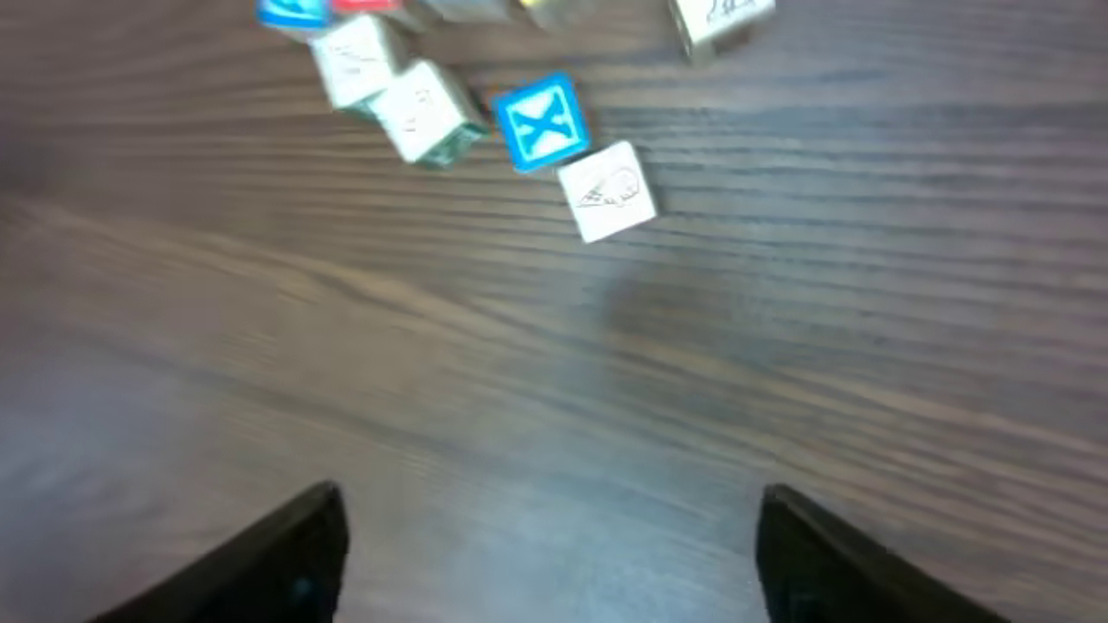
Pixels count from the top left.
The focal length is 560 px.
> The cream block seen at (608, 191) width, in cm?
3.0
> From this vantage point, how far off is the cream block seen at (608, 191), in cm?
20.8
